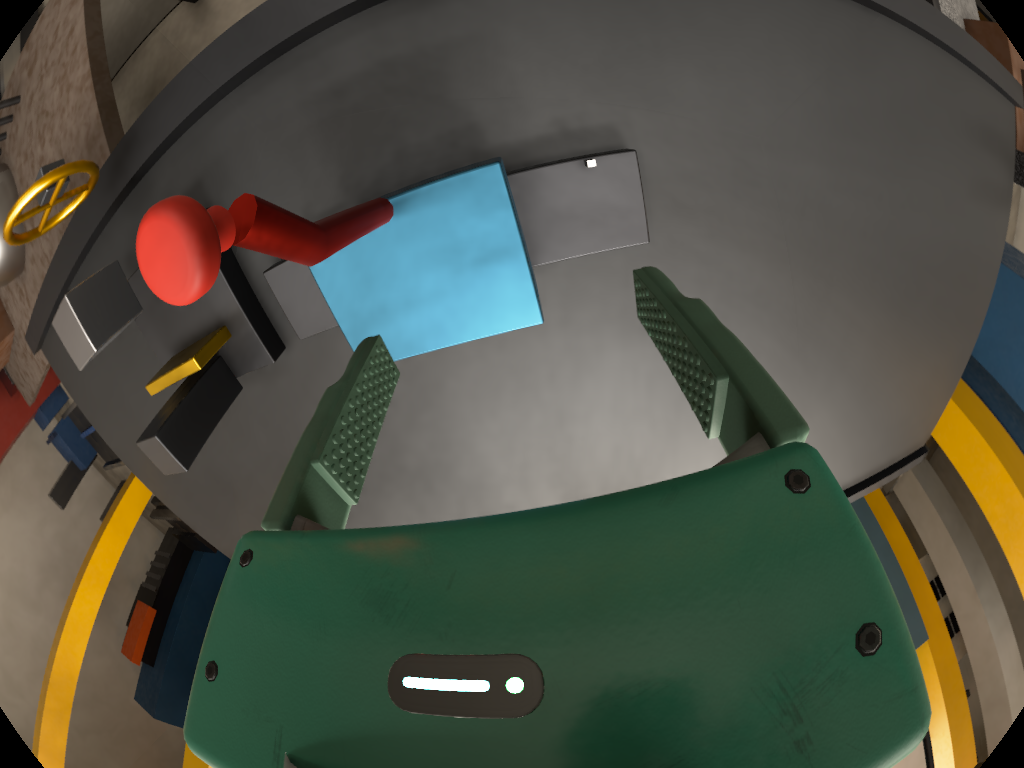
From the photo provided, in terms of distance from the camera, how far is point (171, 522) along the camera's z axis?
7.256 feet

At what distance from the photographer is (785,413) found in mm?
60

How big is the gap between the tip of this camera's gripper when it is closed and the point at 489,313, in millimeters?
95

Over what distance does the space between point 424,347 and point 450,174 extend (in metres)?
0.119

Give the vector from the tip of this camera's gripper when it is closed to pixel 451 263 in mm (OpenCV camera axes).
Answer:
(-35, -50, 69)

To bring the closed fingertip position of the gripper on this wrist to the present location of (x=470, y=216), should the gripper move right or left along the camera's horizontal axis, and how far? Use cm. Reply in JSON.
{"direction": "left", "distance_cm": 2.2}

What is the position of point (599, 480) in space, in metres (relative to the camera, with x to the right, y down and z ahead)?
(0.125, 0.138, 0.500)

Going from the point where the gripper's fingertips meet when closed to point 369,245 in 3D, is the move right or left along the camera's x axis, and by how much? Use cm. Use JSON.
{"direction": "left", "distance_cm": 8.6}

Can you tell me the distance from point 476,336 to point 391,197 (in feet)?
0.354

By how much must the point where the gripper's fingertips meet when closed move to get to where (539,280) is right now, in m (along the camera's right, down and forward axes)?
(0.026, -0.069, 0.173)

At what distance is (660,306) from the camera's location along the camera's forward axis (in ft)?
0.352

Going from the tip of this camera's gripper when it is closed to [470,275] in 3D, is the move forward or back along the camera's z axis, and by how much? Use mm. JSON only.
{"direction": "forward", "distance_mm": 75}

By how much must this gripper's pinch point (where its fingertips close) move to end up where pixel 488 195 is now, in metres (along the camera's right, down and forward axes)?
(-0.012, -0.083, 0.044)

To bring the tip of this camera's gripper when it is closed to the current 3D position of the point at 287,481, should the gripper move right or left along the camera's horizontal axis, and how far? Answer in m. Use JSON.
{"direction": "left", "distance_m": 0.060}

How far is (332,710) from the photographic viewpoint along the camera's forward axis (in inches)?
1.15

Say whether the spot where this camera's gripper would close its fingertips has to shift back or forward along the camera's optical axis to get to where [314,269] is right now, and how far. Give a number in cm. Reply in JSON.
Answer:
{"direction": "forward", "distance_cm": 6.5}

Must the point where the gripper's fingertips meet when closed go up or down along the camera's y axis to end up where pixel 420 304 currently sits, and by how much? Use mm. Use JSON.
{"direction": "up", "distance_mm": 28}

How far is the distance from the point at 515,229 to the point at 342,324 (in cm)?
13.6

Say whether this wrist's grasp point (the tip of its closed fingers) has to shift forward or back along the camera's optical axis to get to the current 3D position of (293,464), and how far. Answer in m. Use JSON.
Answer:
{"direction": "back", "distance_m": 0.053}

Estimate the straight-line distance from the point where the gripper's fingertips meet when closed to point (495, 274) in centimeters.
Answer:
8.7
